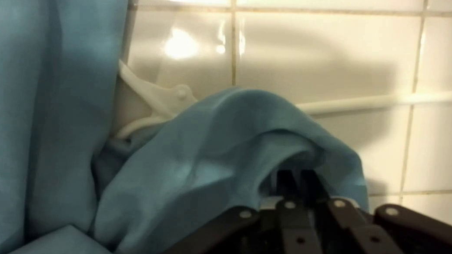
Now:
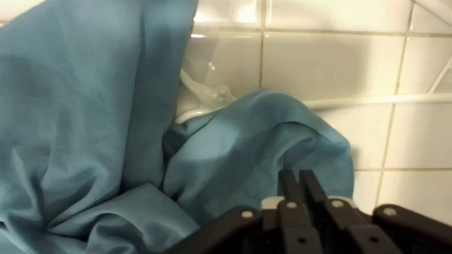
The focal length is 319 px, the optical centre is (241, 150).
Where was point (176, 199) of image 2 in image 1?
[114, 248]
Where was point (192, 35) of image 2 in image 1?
[135, 17]
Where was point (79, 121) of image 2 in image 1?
out of view
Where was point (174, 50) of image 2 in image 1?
[104, 31]
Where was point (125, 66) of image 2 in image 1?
[19, 49]
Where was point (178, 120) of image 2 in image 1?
[119, 134]
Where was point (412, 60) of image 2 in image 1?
[432, 48]
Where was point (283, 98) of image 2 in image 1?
[263, 95]
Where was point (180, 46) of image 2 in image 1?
[114, 26]
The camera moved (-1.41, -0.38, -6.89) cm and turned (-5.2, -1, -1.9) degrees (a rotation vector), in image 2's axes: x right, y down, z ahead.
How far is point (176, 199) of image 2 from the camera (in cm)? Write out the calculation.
Match in image 1: (114, 248)
Lens distortion: small
Without the rotation = (114, 248) rotated by (5.2, 1, 1.9) degrees = (121, 213)
Shift in x = 121 - 176 = -55 px
Pixels from centre = 121 - 241 = -120 px
Depth = (focal length * move right - pixels from centre * move ahead) / shift = (319 * (-1.41) - (-120) * (-6.89)) / (-55) = (-449.79 - 826.8) / (-55) = -1276.59 / (-55) = 23.2 cm
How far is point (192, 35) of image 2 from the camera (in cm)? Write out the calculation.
Match in image 1: (135, 17)
Lens distortion: small
Without the rotation = (135, 17) rotated by (5.2, 1, 1.9) degrees = (142, -21)
Shift in y = -21 - 35 = -56 px
Pixels from centre = -21 - 150 = -171 px
Depth = (focal length * move down - pixels from centre * move ahead) / shift = (319 * (-0.38) - (-171) * (-6.89)) / (-56) = (-121.22 - 1178.19) / (-56) = -1299.41 / (-56) = 23.2 cm
